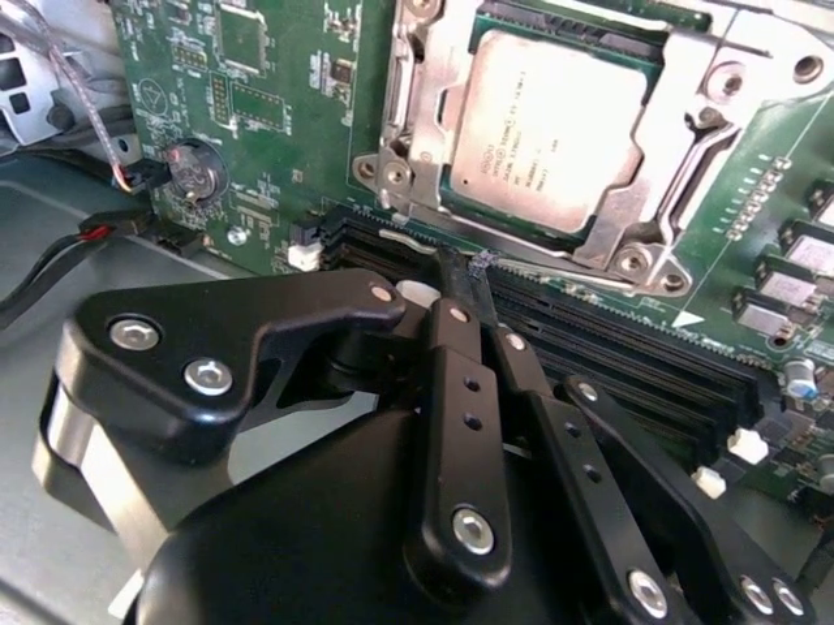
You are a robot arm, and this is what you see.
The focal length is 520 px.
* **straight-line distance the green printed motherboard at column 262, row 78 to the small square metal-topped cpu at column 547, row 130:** 8.9 centimetres
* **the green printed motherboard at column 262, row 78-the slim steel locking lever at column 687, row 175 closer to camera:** the slim steel locking lever
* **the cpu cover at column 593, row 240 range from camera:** 13.4 centimetres
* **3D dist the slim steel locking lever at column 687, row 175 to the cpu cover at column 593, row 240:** 2.6 centimetres
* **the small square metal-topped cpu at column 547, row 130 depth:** 12.3 centimetres
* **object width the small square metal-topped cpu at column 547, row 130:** 4.3 centimetres
